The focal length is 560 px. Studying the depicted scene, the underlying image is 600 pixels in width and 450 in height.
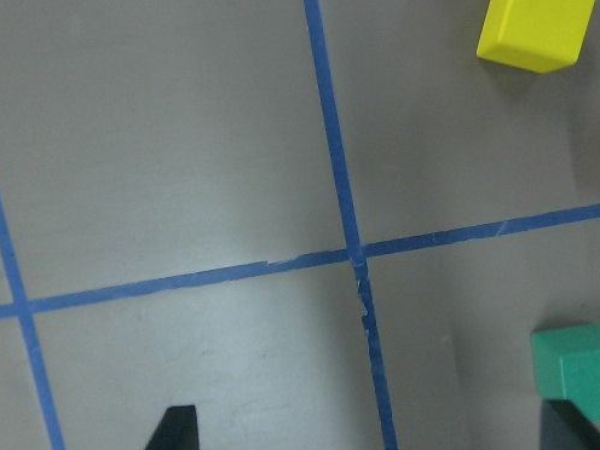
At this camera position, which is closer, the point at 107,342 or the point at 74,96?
the point at 74,96

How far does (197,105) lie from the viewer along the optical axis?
1.261ft

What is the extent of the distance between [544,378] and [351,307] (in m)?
0.142

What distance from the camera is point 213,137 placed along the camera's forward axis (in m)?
0.387

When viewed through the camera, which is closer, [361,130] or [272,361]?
[361,130]

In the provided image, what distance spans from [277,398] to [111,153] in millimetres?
211

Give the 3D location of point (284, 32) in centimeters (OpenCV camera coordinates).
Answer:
(-1.0, -13.0, 37.5)

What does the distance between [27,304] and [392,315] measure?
0.261 metres

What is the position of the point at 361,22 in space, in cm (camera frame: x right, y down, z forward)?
(4.1, -13.7, 37.2)

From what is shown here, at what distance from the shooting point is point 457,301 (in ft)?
1.311

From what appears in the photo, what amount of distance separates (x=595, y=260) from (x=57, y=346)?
0.391 meters

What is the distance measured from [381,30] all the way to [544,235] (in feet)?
0.602

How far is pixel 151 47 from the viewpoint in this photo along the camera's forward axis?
1.244 ft

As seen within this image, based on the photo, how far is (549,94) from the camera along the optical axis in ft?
1.234

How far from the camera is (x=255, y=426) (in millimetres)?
418

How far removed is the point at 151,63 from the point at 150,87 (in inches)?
0.64

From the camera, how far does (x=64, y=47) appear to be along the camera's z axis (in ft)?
1.249

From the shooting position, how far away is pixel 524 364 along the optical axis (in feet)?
1.329

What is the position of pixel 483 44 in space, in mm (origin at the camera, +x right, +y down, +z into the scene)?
(120, -118, 359)

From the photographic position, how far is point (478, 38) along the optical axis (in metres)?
0.372

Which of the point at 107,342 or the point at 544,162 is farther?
the point at 107,342
